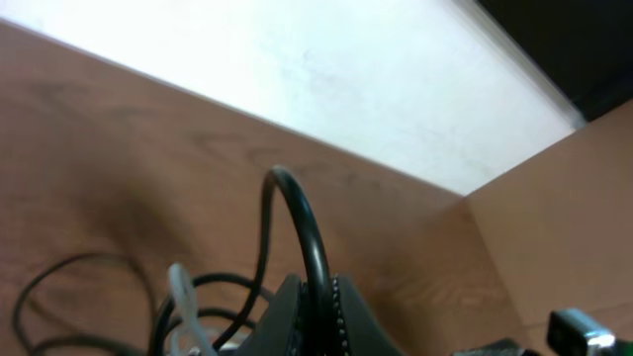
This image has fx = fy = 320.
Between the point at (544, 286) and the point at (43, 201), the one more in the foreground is the point at (43, 201).
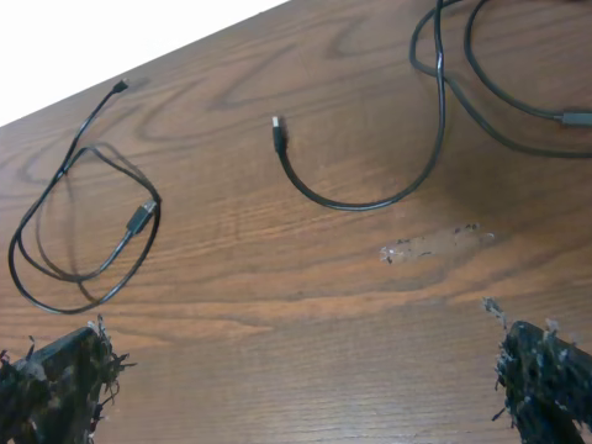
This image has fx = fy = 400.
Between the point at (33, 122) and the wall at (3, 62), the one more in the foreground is the wall at (3, 62).
